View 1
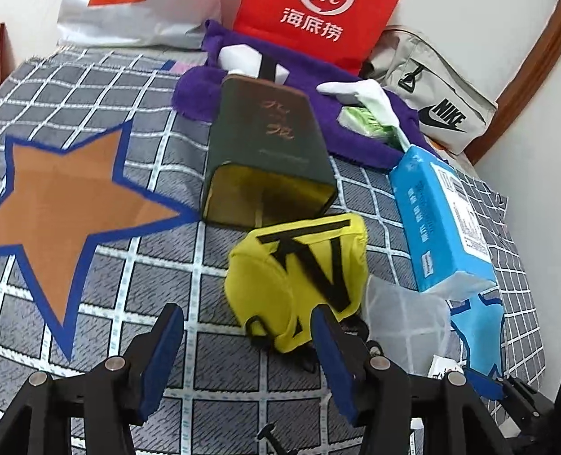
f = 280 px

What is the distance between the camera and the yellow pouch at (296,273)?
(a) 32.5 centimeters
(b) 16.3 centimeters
b
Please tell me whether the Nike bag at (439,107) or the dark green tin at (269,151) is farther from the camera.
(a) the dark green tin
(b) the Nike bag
b
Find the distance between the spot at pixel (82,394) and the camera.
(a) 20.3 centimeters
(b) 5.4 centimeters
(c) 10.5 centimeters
b
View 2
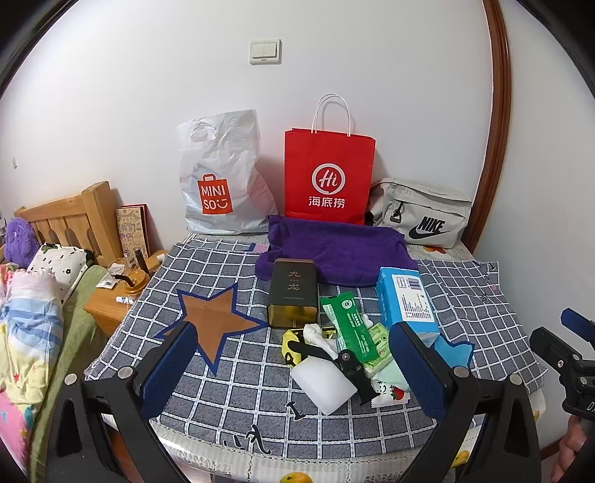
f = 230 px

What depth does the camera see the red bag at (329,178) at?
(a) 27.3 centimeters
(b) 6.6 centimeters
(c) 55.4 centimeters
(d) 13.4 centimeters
c
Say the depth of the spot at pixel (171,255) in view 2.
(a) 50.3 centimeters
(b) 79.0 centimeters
a
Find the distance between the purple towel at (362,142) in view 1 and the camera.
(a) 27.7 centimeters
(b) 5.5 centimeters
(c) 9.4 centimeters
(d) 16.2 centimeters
a
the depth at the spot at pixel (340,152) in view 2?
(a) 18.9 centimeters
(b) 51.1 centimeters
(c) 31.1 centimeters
b
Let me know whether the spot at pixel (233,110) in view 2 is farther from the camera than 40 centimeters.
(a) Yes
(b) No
a
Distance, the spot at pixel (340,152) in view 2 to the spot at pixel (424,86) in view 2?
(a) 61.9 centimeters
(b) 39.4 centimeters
b
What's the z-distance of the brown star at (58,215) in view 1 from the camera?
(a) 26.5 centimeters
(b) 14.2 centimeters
b
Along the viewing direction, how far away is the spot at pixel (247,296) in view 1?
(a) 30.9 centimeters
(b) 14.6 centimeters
b
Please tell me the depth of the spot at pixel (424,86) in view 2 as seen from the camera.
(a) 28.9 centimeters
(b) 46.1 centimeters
b
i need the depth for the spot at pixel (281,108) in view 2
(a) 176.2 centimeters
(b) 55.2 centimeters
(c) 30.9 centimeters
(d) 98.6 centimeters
b
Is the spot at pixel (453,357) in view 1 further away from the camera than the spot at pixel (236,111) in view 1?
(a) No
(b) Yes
b
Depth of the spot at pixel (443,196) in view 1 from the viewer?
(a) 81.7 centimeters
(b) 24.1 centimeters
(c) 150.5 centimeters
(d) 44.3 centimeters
b
